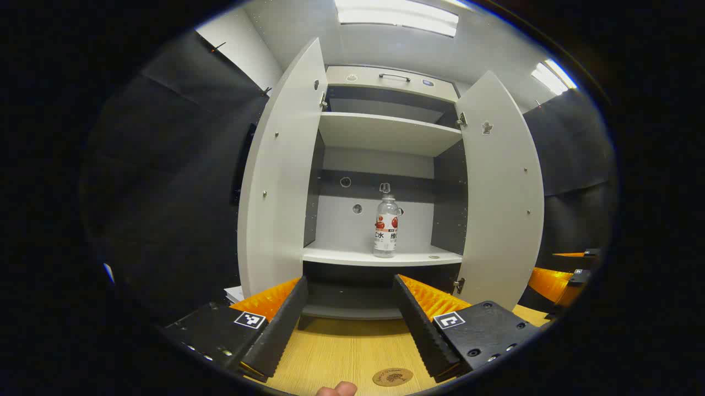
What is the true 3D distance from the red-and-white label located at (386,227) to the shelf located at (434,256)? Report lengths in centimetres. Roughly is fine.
19 cm
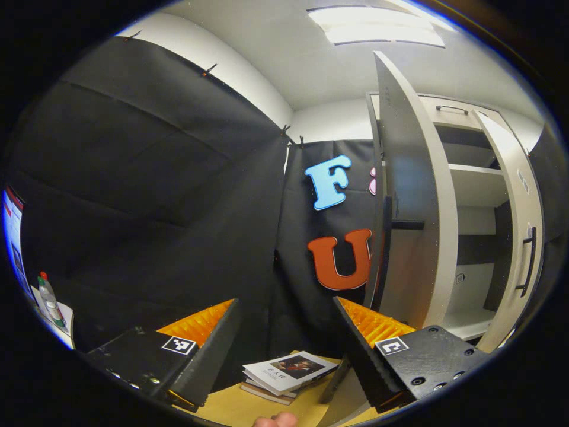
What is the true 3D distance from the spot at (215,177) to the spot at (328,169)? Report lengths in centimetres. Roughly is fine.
64 cm
